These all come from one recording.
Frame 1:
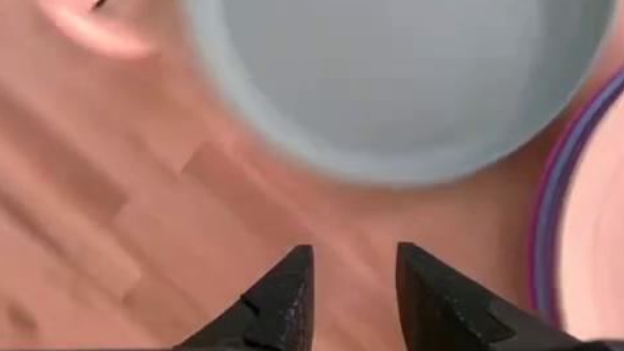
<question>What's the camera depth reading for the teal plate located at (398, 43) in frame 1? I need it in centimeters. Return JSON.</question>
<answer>{"value_cm": 20}</answer>
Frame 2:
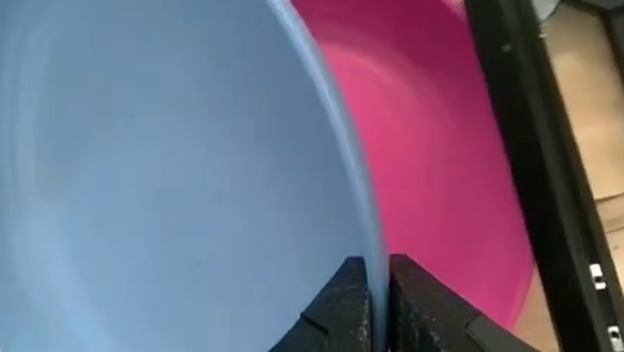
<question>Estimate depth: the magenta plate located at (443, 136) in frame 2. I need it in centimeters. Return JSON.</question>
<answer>{"value_cm": 18}</answer>
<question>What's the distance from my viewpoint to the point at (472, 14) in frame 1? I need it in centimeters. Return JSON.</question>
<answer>{"value_cm": 20}</answer>
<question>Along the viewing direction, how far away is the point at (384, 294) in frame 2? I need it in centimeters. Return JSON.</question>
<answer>{"value_cm": 9}</answer>
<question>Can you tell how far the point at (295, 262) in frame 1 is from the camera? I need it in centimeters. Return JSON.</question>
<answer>{"value_cm": 9}</answer>
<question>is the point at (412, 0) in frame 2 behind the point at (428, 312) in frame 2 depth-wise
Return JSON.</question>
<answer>{"value": true}</answer>
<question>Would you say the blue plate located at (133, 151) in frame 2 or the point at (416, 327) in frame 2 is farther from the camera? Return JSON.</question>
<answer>{"value": "blue plate located at (133, 151) in frame 2"}</answer>
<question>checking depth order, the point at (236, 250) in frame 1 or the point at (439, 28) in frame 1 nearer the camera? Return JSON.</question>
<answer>{"value": "point at (439, 28) in frame 1"}</answer>
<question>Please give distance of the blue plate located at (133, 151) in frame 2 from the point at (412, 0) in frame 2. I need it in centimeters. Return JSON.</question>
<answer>{"value_cm": 11}</answer>
